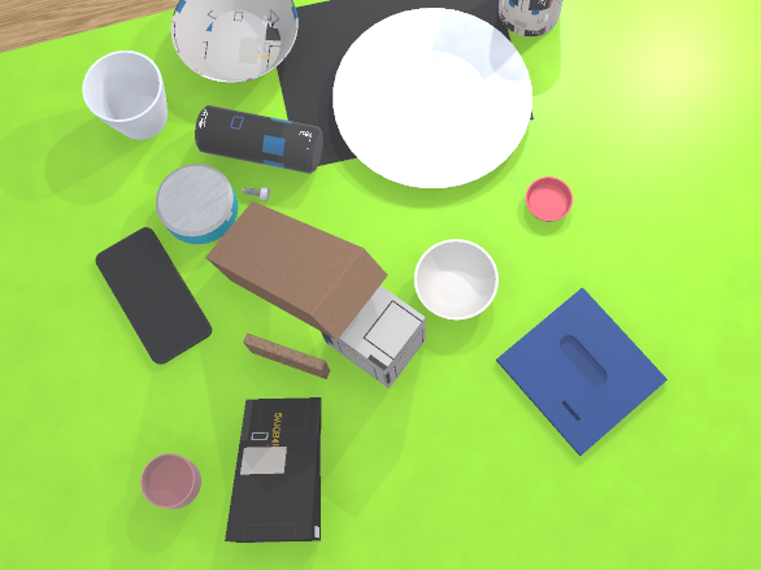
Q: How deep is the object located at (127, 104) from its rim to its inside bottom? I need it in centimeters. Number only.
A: 7
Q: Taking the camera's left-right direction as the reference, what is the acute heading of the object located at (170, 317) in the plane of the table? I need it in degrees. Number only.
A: 58
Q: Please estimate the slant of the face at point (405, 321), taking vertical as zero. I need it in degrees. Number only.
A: 90
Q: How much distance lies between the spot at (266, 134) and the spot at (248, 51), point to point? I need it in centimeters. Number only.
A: 14
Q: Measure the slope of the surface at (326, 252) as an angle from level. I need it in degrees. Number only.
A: 37
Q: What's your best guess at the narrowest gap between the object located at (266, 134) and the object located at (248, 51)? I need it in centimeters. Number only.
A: 3
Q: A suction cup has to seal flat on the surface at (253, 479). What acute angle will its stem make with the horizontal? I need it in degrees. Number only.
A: 61
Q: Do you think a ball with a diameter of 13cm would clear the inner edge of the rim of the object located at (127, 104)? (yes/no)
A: No.
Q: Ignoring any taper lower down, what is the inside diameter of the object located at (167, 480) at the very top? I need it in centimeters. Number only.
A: 5
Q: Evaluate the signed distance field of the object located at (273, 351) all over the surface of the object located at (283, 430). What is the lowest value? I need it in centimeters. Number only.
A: 2
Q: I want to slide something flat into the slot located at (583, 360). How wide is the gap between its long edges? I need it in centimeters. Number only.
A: 2
